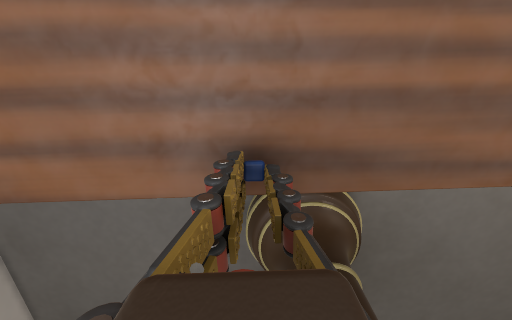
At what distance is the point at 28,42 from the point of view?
0.17 m

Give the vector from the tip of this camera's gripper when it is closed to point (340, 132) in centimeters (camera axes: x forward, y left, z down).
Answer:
(3.0, -8.0, -4.5)

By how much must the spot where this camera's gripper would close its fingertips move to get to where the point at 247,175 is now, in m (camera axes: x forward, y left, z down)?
(0.010, 0.006, -0.006)

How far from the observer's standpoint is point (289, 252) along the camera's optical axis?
0.348ft

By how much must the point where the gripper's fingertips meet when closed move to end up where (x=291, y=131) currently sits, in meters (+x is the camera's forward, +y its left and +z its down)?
(0.030, -0.034, -0.045)

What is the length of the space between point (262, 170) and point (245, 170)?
0.046 ft

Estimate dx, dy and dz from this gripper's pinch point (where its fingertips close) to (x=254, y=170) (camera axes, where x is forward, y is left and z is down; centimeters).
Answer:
(0.9, 0.0, -1.0)

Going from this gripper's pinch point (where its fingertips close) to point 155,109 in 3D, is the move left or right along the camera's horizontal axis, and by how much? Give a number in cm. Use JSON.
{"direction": "left", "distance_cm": 8.9}

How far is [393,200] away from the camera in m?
1.08

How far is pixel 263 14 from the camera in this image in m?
0.17

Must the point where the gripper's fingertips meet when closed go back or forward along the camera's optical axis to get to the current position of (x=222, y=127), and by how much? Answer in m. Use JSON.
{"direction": "forward", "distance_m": 0.028}

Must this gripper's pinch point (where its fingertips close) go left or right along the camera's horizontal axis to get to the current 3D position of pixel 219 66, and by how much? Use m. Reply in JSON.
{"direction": "left", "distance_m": 0.030}

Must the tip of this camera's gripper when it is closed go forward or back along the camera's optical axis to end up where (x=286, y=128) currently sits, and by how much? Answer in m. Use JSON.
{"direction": "forward", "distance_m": 0.029}

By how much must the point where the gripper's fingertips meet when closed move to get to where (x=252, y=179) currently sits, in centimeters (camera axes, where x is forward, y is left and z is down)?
(1.1, 0.2, -0.2)

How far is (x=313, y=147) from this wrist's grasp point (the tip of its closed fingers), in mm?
73

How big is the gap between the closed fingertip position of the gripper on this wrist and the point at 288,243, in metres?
0.07

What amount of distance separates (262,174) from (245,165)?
0.053ft

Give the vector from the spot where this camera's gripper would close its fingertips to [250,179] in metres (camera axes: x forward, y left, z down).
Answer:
(0.011, 0.003, -0.002)

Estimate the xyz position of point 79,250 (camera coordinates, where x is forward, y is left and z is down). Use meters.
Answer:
(1.172, 0.974, 0.499)

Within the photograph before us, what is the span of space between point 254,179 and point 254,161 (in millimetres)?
15
